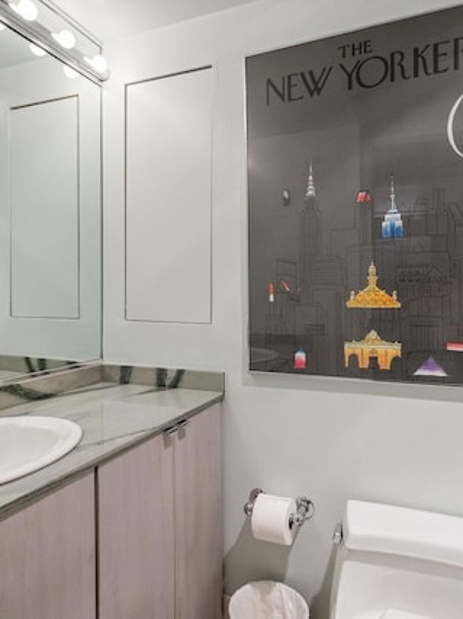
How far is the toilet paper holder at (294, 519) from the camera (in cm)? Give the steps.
Edge pixels: (245, 502), (313, 514)
Physical span ≈ 22.6 cm
Span in the image = √((313 − 245)² + (514 − 502)²) = 69 px
Focal length ≈ 440 px
Depth = focal length × physical span ÷ span in the image = 440 × 22.6 ÷ 69 = 144.1 cm
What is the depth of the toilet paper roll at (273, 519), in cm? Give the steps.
Edge pixels: (272, 494), (273, 543)
Physical span ≈ 15.2 cm
Span in the image = √((273 − 272)² + (543 − 494)²) = 49 px
Depth = focal length × physical span ÷ span in the image = 440 × 15.2 ÷ 49 = 136.5 cm
